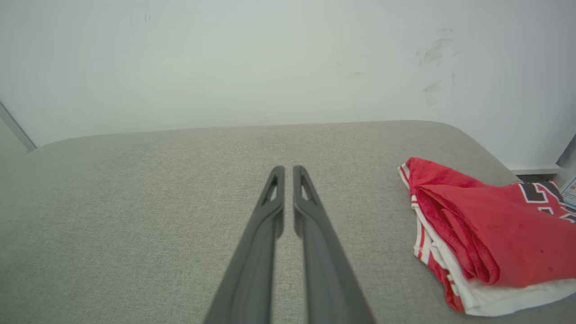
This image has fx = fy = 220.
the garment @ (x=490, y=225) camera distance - 21.2 cm
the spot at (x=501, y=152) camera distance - 70.3 cm
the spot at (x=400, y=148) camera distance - 39.8 cm
